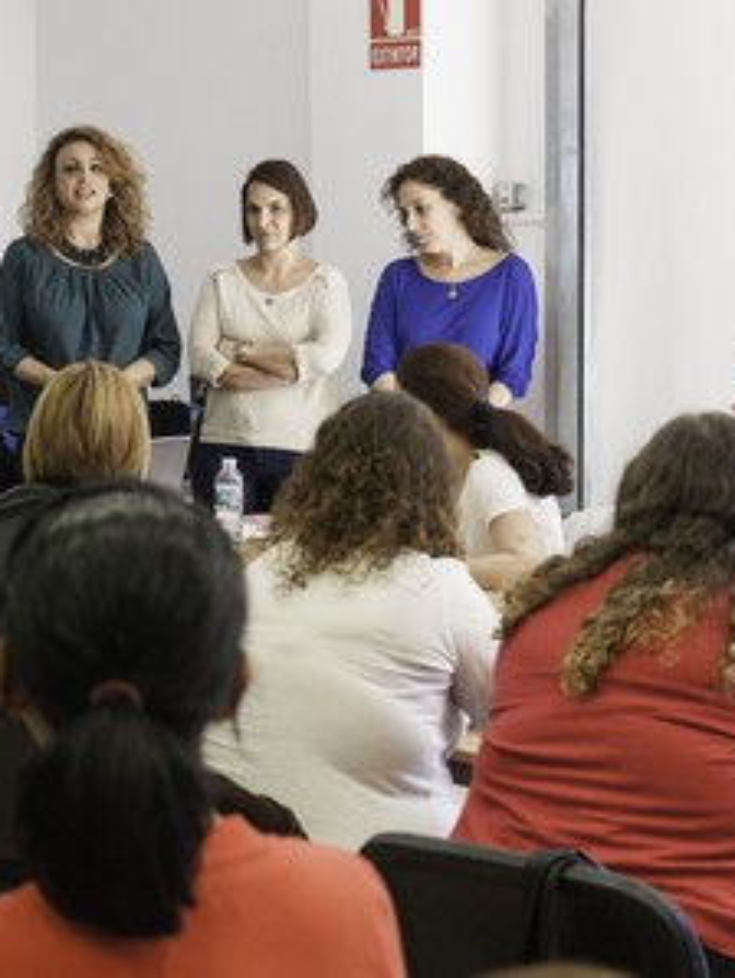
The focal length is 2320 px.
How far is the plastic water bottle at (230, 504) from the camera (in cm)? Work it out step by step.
Edge pixels: (232, 456), (232, 539)
Real size ≈ 20.5 cm
Apparent size = 539 − 456 = 83 px
Depth = focal length × real size / apparent size = 2320 × 20.5 / 83 = 573.0 cm
